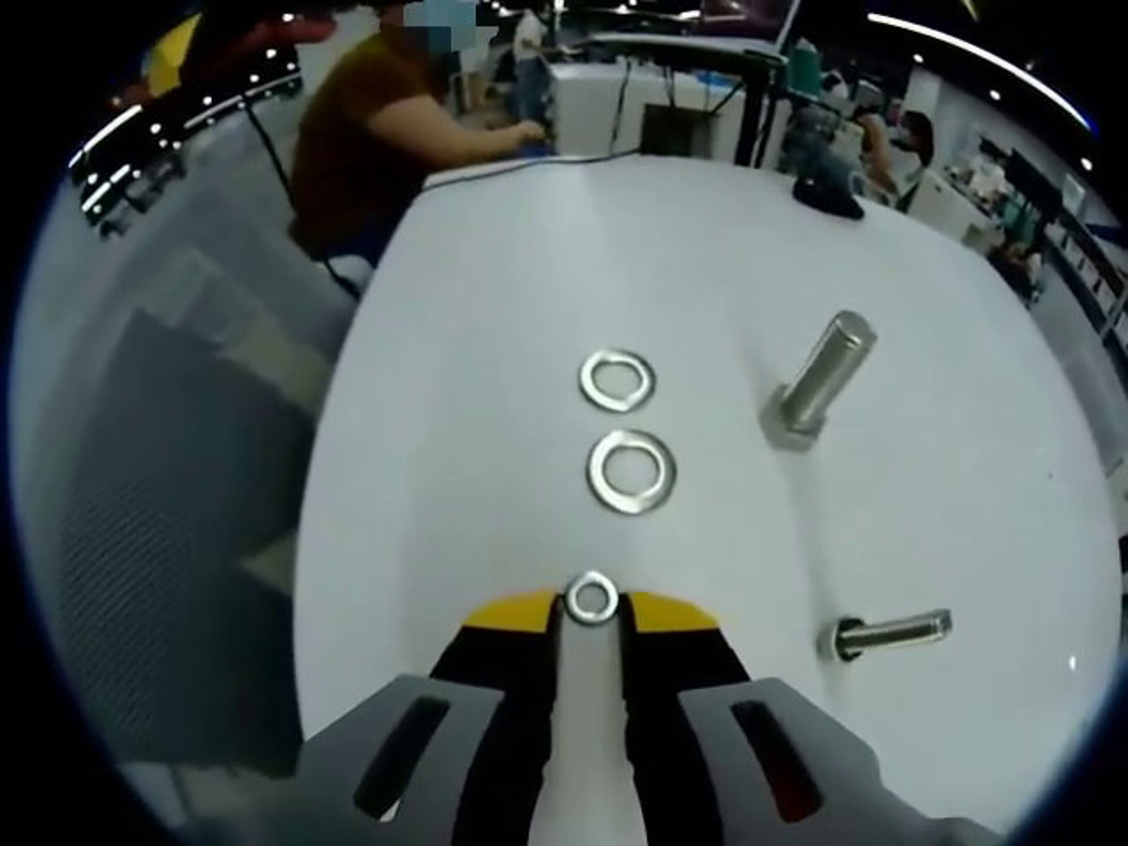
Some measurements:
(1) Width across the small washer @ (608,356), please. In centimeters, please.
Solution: approximately 3.5 centimeters
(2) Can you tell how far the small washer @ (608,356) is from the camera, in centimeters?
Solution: approximately 18.1 centimeters
